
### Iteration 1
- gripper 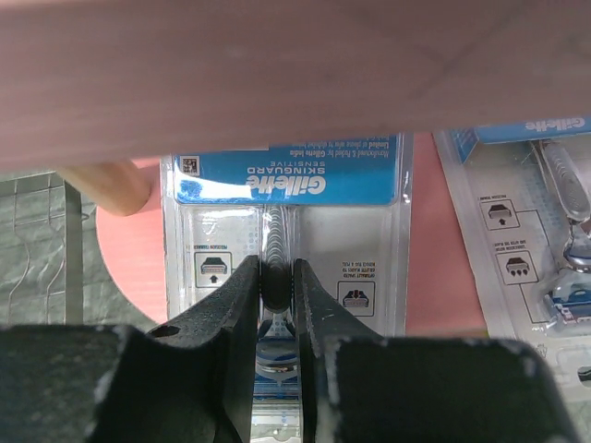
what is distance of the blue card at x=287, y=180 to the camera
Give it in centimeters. 13.0 centimeters
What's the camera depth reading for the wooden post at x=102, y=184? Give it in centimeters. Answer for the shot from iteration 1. 18.0 centimeters

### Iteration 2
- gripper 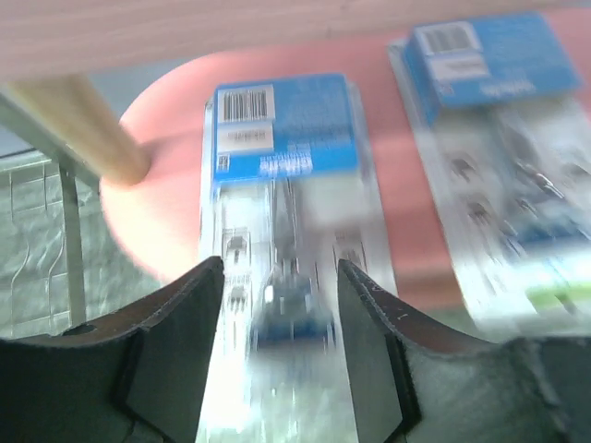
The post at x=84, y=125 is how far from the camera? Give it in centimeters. 17.6 centimeters
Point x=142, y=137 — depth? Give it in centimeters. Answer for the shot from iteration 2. 23.6 centimeters
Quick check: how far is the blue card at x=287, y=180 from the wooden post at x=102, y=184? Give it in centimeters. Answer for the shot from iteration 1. 10.6 centimeters
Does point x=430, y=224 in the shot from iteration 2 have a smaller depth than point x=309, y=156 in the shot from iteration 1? nope
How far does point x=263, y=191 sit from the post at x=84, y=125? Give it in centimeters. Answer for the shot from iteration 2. 9.5 centimeters
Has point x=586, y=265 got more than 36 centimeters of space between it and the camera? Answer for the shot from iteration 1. nope
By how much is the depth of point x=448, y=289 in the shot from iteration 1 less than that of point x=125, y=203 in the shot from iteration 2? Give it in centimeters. 4.6 centimeters
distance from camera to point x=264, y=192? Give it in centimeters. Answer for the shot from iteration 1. 13.1 centimeters
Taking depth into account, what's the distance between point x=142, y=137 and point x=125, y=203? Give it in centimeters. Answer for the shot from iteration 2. 4.8 centimeters
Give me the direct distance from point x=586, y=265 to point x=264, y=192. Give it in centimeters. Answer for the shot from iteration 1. 14.7 centimeters
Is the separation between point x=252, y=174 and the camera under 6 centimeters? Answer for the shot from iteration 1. nope
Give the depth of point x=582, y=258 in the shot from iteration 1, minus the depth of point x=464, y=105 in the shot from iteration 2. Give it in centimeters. -4.6 centimeters
